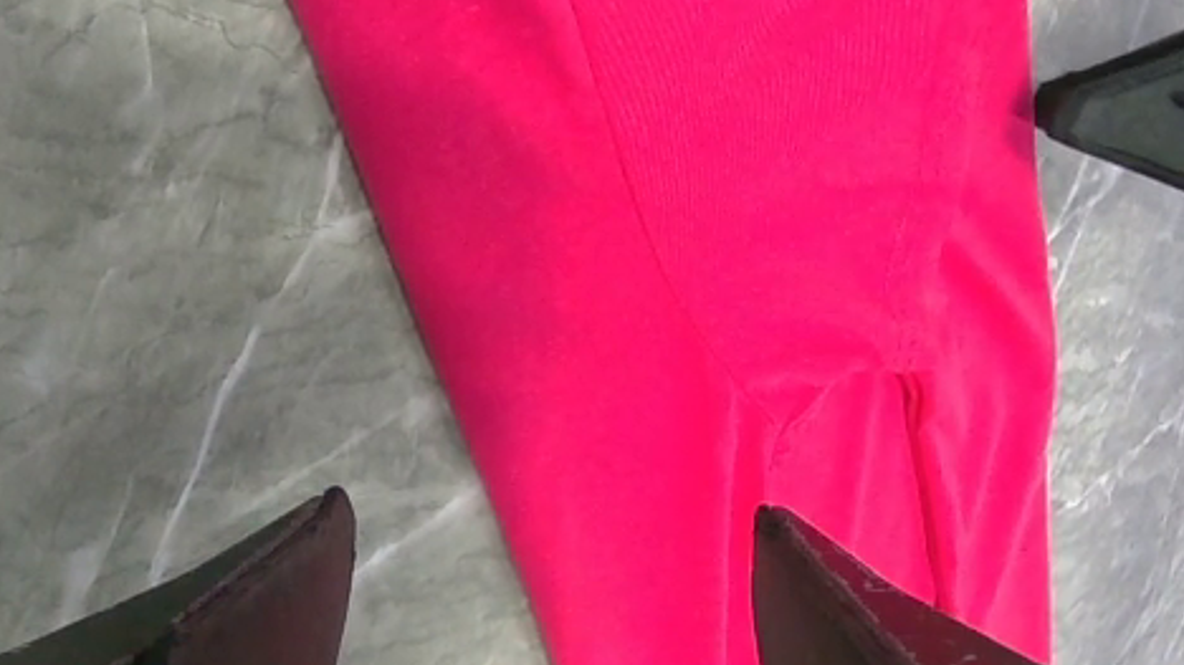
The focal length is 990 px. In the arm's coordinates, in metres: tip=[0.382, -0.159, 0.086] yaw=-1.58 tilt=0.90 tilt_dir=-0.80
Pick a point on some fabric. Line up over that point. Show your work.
Fabric: at (674, 59)
Spot straight below the gripper: (326, 412)
Error right in the picture ~ 0.082 m
Error up in the picture ~ 0.071 m
Picture right, in the arm's axes = (cos(yaw), sin(yaw)) = (cos(-1.58), sin(-1.58)) = (-0.009, -1.000)
Picture up, in the arm's axes = (-sin(yaw), cos(yaw)) = (1.000, -0.009)
Move = error right * picture right + error up * picture up = 0.082 * (-0.009, -1.000) + 0.071 * (1.000, -0.009) = (0.070, -0.083) m
Goal = tip + move = (0.382, -0.159) + (0.070, -0.083) = (0.452, -0.242) m
Length of the move = sqrt(0.070**2 + (-0.083)**2) = 0.109 m
Lined up before the move (within 0.02 m)? 0.109 >= 0.02, so no
